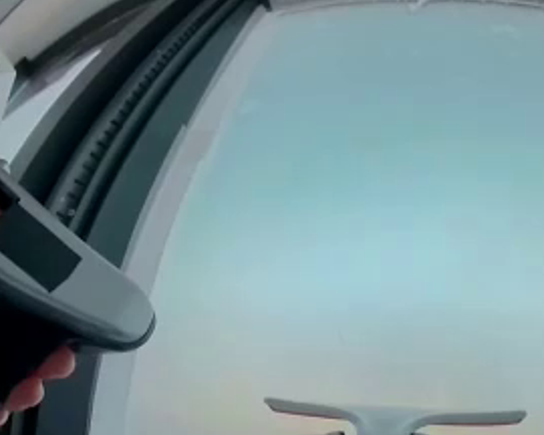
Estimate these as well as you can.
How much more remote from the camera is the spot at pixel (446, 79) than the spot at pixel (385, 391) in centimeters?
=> 15.4 cm.
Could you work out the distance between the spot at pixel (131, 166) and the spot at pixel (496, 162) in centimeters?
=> 35.1 cm.
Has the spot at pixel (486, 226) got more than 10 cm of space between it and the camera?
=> Yes.
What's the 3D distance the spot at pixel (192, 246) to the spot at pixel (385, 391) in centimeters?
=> 20.8 cm.
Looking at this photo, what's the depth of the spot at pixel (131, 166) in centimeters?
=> 32.9 cm.
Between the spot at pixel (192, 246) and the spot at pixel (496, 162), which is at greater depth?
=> The spot at pixel (192, 246).
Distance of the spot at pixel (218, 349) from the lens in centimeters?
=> 22.0 cm.
